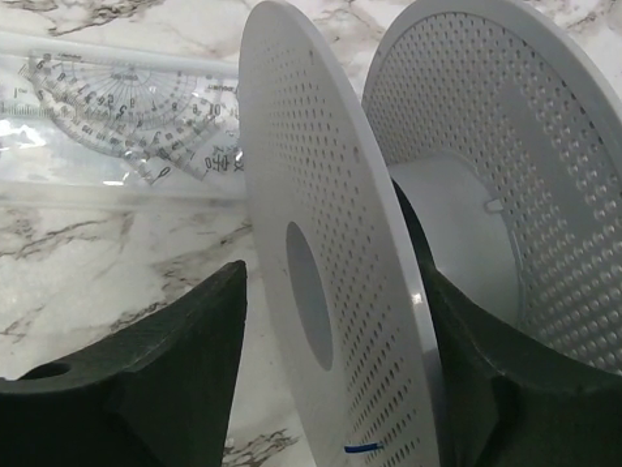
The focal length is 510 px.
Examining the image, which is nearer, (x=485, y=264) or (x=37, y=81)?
(x=485, y=264)

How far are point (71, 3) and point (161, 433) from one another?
0.801ft

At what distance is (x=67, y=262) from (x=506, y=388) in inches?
9.49

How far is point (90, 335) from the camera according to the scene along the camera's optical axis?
26.0 cm

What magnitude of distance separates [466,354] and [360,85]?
0.246 metres

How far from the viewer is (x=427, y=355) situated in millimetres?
103

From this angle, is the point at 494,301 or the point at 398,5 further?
the point at 398,5

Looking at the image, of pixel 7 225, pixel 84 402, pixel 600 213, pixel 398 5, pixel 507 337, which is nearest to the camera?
pixel 84 402

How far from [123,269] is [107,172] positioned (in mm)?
49

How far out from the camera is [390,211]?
111mm

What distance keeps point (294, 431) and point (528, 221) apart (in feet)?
0.639

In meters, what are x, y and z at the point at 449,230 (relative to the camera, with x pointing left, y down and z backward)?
(-0.044, -0.001, -0.159)

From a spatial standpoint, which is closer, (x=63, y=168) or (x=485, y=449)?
(x=485, y=449)

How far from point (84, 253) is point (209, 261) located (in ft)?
0.197

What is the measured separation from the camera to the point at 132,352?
86 mm

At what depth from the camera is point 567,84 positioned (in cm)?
13.0

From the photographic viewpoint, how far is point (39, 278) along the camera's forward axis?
0.253 metres

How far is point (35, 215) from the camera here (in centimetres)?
25.2

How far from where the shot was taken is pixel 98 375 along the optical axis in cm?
7.4

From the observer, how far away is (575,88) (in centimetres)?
12.8

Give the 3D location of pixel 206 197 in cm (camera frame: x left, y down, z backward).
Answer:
(5.5, -1.9, -27.5)

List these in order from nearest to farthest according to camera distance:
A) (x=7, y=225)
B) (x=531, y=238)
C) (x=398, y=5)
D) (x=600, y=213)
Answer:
1. (x=600, y=213)
2. (x=531, y=238)
3. (x=7, y=225)
4. (x=398, y=5)

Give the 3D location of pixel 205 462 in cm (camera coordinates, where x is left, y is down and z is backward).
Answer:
(2.2, 4.7, -10.9)
